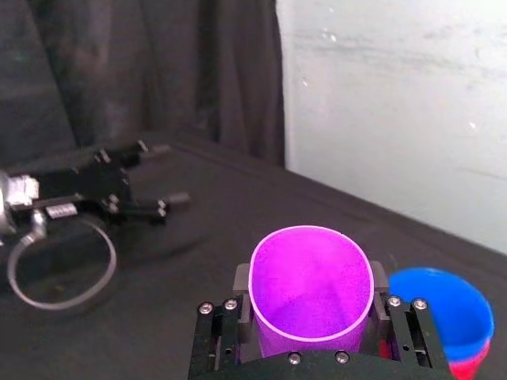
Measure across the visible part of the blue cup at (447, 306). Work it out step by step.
Real size ~ 7.0 cm
Endpoints: (417, 268), (485, 356)
Size in pixels = sqrt((485 - 417)**2 + (356 - 268)**2) = 111 px
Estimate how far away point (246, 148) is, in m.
0.944
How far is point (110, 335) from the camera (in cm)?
31.4
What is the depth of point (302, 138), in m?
0.954
